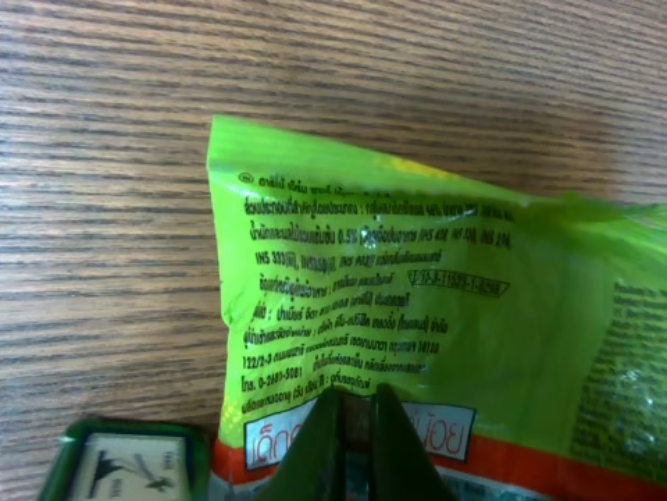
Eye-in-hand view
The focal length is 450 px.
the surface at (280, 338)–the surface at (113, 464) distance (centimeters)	3.7
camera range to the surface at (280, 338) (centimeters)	9.0
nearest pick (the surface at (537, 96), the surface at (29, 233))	surface at (29, 233)
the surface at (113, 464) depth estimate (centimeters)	8.4
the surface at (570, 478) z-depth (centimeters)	10.8
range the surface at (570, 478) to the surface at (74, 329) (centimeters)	11.8
